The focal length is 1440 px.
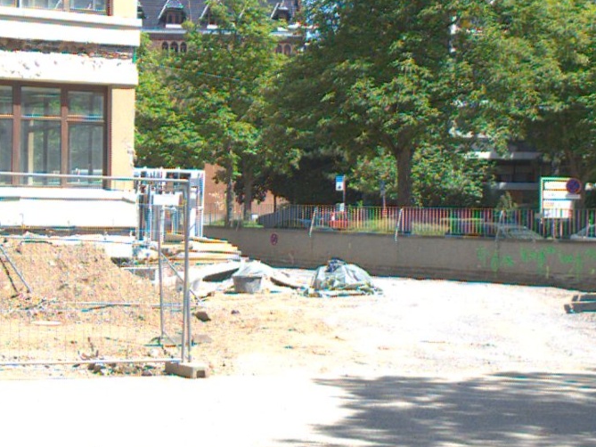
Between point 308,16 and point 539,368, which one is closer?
point 539,368

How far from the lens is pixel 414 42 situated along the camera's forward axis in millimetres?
46395

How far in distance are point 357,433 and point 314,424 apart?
1.89 ft

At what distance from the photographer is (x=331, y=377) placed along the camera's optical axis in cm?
1533

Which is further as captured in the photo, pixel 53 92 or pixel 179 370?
pixel 53 92

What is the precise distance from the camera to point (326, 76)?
4688 cm

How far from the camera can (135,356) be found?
16.8 meters

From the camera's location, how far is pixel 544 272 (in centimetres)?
3781

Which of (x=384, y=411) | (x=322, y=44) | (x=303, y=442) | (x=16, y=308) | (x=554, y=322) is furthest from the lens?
(x=322, y=44)

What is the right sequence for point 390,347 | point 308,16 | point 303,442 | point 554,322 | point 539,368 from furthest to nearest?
point 308,16
point 554,322
point 390,347
point 539,368
point 303,442

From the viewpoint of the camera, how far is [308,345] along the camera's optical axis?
62.2 ft

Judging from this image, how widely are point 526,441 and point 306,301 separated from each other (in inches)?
716

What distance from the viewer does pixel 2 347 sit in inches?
654

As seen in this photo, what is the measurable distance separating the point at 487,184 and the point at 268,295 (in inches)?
2076

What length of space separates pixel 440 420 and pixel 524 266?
2677cm

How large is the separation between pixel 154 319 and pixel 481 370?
669cm

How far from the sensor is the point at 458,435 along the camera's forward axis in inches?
438

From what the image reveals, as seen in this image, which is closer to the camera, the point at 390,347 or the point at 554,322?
the point at 390,347

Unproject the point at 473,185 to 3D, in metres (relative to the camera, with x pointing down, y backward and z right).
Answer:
(-2.01, -80.99, 9.57)

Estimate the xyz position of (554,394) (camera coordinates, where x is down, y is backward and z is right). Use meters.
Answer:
(1.57, -14.29, 2.45)

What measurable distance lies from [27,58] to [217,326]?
1545 centimetres

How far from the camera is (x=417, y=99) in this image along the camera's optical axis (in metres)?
45.5

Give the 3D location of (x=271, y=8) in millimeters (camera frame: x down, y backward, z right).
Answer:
(-8160, -57522, -1094)
